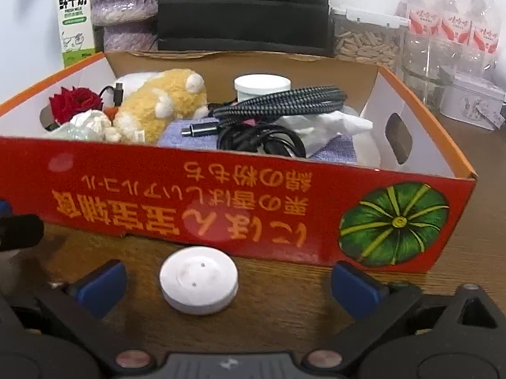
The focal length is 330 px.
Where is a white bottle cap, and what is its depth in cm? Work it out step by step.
Position in the image: (197, 278)
Endpoints: (159, 280), (237, 280)
Size in pixels = 237 − 159 = 78 px
True size ≈ 4.0 cm
Distance = focal length × true size ÷ size in pixels = 330 × 4.0 ÷ 78 = 16.9 cm
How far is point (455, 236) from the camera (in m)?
0.198
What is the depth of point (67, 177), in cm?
17.2
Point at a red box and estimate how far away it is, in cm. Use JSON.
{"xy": [392, 216], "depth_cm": 14.8}
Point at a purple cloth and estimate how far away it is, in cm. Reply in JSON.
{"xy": [340, 149], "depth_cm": 20.2}
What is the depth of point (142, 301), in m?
0.161
